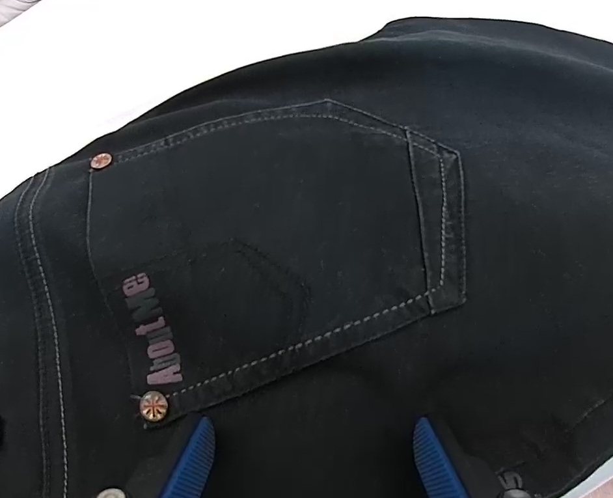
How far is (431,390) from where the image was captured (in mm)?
113

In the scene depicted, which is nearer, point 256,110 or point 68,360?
point 68,360

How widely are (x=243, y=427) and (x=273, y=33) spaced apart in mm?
265

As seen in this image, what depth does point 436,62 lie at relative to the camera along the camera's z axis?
7.48 inches

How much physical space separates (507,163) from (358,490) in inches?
5.56

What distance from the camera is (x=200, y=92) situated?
191mm

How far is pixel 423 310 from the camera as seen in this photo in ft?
0.411

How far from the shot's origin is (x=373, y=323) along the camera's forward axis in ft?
0.407

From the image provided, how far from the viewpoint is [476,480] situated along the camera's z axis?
2.85 inches

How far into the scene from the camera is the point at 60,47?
34.4cm

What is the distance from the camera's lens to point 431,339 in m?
0.120

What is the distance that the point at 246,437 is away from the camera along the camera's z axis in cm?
10.9

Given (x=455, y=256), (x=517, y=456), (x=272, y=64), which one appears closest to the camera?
(x=517, y=456)

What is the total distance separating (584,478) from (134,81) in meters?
0.329

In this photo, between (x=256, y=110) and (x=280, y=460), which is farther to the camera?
(x=256, y=110)

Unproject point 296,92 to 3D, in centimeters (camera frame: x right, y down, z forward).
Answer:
(-0.5, -7.6, 18.6)

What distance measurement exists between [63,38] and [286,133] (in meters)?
0.400

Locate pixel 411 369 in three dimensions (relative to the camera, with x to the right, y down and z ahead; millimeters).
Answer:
(32, 36, 116)

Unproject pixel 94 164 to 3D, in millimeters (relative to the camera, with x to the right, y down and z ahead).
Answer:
(-96, -42, 162)

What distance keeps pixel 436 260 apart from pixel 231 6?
0.309 m

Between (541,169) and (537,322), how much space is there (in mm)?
75

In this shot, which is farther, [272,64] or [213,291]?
[272,64]

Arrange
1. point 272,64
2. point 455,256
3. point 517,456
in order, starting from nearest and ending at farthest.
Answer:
1. point 517,456
2. point 455,256
3. point 272,64
